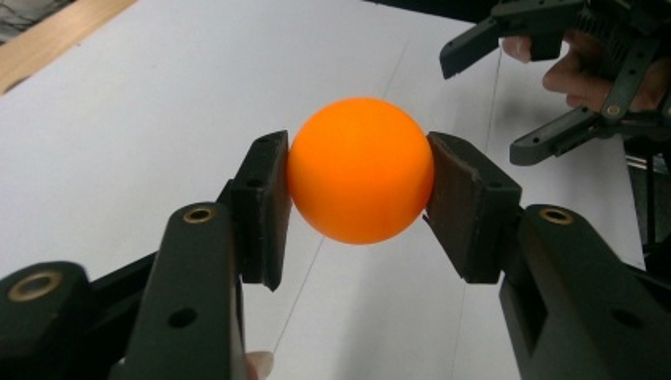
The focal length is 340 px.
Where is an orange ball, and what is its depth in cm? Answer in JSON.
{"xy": [360, 165], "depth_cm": 7.5}
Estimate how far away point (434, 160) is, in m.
0.087
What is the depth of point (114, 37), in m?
0.342
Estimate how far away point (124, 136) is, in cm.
26.5
